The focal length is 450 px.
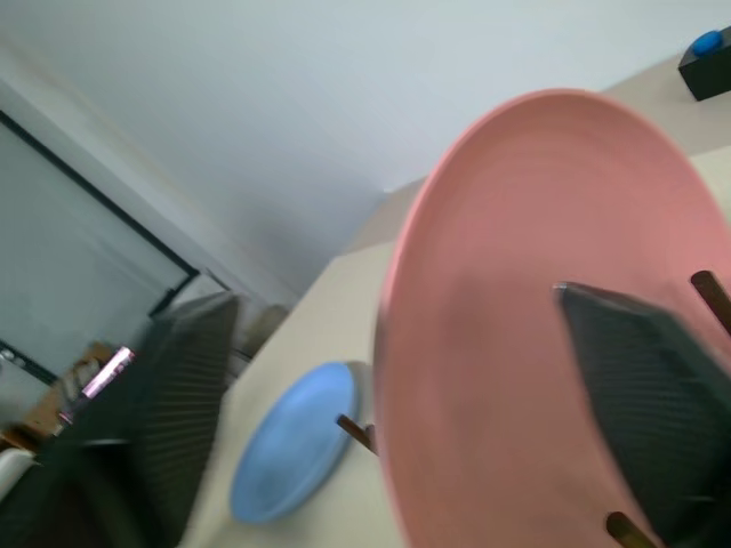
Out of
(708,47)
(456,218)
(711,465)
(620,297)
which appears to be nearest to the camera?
(711,465)

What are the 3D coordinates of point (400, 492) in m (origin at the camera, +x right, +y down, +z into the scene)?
(0.009, 0.049, 0.099)

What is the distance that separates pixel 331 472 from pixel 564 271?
12.97 inches

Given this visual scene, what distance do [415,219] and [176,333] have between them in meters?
0.063

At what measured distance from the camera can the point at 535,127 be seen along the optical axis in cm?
15.2

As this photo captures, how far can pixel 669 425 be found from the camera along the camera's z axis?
69mm

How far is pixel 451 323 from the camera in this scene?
12.3 cm

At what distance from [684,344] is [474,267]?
0.068m

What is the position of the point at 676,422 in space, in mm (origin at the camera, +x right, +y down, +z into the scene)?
(49, 23, 68)

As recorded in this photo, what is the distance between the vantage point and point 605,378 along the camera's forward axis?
8.4 centimetres

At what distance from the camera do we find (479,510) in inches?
4.22

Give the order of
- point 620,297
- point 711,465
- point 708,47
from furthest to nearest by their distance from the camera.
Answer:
point 708,47 > point 620,297 > point 711,465

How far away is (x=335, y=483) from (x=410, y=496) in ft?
1.063

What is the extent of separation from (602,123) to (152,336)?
0.545ft

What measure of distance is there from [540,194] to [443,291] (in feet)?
0.203

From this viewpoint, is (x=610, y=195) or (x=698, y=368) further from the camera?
(x=610, y=195)

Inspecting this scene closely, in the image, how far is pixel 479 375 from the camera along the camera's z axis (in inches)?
4.65

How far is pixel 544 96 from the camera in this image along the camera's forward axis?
145 millimetres

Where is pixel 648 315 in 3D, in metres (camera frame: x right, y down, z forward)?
(0.049, 0.007, 0.076)

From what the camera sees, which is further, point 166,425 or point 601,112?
point 601,112

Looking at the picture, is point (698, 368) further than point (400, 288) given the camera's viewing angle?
No

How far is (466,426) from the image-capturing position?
0.372 feet

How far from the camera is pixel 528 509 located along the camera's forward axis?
0.348 feet
